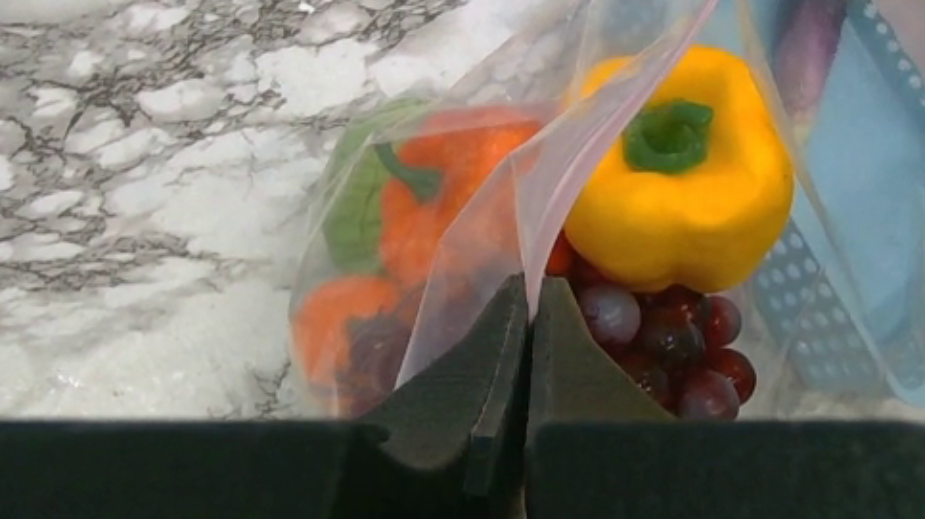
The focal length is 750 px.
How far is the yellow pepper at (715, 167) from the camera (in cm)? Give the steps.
Physical size ≈ 6.9 cm
Edge pixels: (624, 284), (765, 103)
Size in the image = √((765 - 624)² + (284 - 103)²) = 229 px
Distance from the camera = focal length · physical size / size in the image = 750 · 6.9 / 229 = 22.6 cm
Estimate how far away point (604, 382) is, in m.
0.091
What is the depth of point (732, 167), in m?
0.212
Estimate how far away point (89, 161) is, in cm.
35.8
